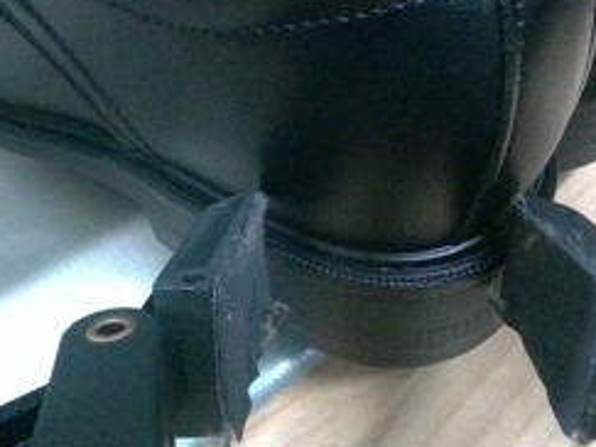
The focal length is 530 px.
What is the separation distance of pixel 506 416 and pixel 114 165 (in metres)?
0.128

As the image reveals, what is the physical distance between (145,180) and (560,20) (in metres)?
0.103

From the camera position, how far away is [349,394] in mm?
150

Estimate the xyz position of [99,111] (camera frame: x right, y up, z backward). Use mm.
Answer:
(-50, 28, -138)

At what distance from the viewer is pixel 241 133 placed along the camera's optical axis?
4.52 inches

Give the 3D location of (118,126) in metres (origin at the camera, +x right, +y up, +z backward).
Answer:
(-0.047, 0.025, -0.143)

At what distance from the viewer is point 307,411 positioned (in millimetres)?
148

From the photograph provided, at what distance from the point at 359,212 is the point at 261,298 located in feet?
0.091

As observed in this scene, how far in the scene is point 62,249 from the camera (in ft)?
0.618

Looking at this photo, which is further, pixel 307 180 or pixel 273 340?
pixel 273 340

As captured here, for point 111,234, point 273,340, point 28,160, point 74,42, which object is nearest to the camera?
point 74,42

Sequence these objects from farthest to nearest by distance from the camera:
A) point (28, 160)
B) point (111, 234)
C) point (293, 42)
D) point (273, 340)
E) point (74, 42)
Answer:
point (28, 160)
point (111, 234)
point (273, 340)
point (74, 42)
point (293, 42)

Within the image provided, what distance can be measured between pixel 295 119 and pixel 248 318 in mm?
39

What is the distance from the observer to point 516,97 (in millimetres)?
94

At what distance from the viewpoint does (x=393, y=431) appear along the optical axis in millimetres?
143

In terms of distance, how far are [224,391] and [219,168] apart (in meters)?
0.061

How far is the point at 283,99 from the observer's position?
102 mm

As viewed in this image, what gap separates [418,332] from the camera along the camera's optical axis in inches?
4.86

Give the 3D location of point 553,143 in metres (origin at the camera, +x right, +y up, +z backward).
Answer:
(0.050, 0.016, -0.101)

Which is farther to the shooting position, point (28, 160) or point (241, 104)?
point (28, 160)

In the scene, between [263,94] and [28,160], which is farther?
[28,160]

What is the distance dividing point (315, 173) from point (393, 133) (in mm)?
20

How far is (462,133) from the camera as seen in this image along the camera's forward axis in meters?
0.097
